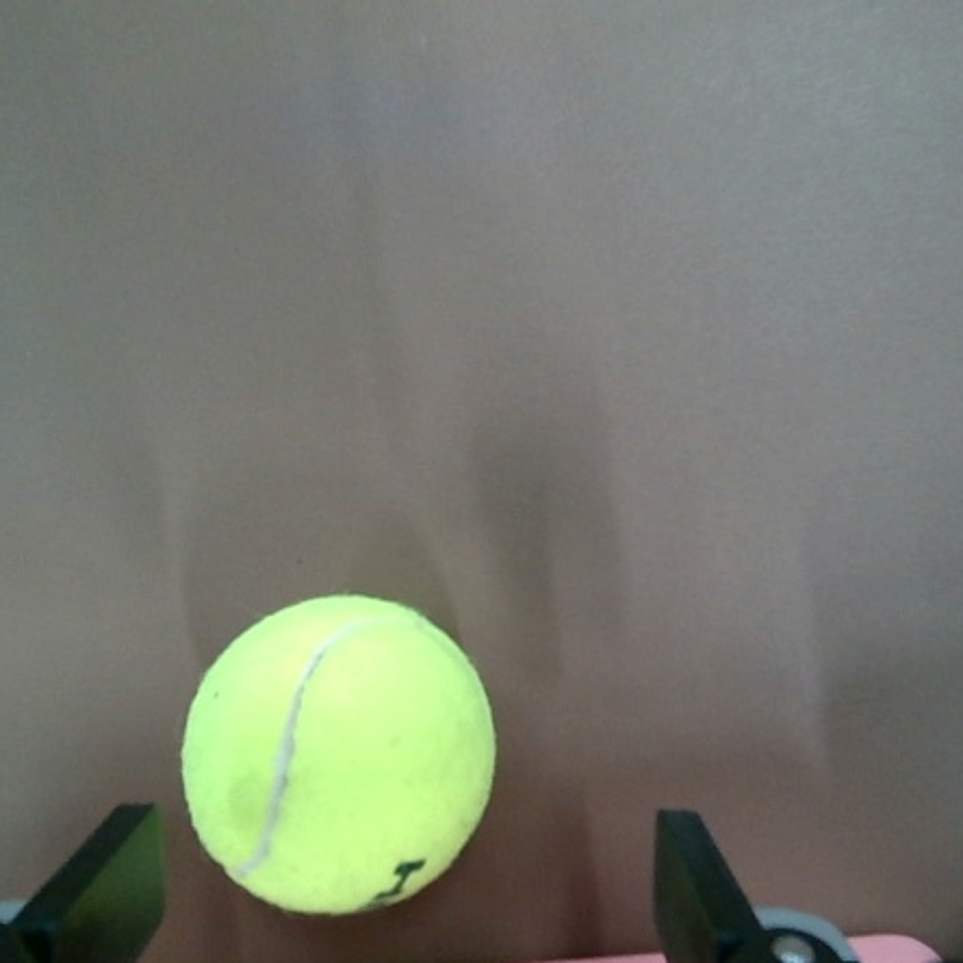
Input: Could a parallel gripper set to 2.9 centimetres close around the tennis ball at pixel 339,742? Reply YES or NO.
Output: NO
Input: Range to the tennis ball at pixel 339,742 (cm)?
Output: I'd say 15 centimetres.
